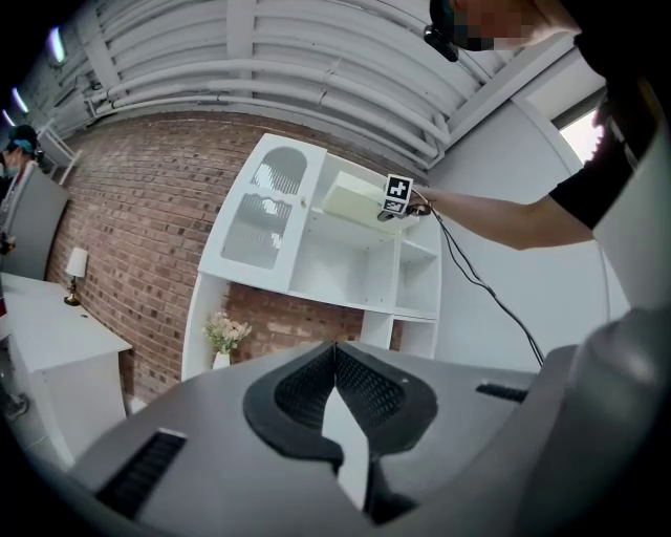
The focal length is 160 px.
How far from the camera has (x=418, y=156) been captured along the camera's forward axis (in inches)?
43.00

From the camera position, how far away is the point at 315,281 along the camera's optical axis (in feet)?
2.396

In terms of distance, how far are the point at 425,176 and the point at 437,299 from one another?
1.307 metres

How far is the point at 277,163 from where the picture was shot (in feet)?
1.761

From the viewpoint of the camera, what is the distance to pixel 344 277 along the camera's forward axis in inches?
30.61

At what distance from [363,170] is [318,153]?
0.225 m

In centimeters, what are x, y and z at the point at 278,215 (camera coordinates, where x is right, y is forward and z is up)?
(-19.2, 50.0, 17.4)

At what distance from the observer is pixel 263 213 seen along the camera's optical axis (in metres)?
0.490

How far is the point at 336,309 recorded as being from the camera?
812 millimetres

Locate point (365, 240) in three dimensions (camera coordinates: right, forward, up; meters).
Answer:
(0.139, 0.721, 0.123)

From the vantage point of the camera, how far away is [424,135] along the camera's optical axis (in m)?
1.110

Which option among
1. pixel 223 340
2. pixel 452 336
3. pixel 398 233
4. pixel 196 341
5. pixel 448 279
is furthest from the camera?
pixel 448 279

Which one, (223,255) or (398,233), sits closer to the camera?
(223,255)

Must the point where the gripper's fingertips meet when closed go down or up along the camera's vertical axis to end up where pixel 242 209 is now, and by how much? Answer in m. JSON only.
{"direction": "up", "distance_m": 0.248}

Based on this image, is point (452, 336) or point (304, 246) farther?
point (452, 336)

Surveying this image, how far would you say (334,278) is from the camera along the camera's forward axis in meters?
0.762

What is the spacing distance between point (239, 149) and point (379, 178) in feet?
3.051

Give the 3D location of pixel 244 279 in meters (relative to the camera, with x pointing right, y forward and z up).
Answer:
(-0.270, 0.433, -0.037)

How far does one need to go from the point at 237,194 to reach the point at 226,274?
0.275 meters

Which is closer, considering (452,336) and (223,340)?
(223,340)

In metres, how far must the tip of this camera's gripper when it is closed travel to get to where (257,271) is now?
0.419

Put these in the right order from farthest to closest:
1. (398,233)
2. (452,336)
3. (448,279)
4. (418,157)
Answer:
(418,157)
(448,279)
(452,336)
(398,233)

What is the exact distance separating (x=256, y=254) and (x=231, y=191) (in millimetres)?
251

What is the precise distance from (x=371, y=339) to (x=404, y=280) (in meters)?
0.431

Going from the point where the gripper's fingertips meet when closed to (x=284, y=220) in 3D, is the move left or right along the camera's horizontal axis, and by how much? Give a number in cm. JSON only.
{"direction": "left", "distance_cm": 17.7}

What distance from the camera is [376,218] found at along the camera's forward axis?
0.555 metres

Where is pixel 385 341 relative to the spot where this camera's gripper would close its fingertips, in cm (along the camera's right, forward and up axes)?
(18.1, 44.2, -22.9)
